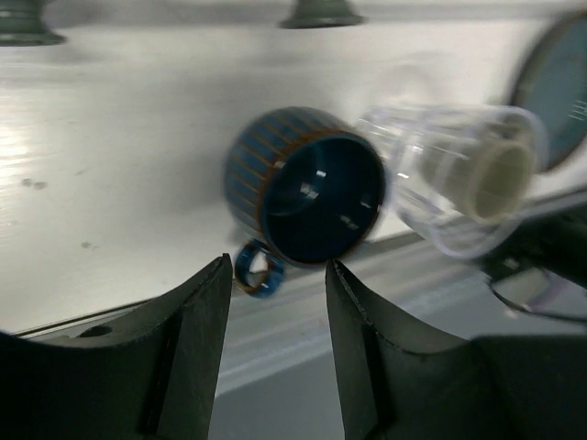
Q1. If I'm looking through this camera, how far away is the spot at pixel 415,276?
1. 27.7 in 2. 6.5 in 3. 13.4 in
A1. 3. 13.4 in

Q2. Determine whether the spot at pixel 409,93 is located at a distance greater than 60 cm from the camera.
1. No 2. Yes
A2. 1. No

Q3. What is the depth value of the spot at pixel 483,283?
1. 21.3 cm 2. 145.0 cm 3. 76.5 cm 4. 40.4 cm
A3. 4. 40.4 cm

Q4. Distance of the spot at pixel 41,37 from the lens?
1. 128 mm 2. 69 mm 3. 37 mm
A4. 1. 128 mm

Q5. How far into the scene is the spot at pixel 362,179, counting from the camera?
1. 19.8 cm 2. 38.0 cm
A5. 1. 19.8 cm

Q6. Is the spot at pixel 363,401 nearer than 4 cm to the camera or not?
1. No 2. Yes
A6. 1. No

